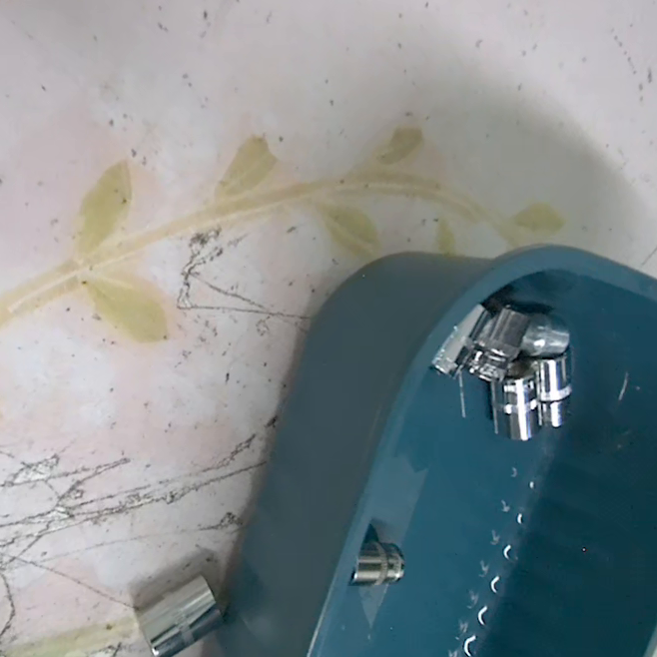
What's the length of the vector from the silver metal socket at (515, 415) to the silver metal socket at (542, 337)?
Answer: ~0.030 m
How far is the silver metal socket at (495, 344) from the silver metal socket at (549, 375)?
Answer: ~0.036 m
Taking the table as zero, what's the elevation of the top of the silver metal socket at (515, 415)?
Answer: ~0.018 m
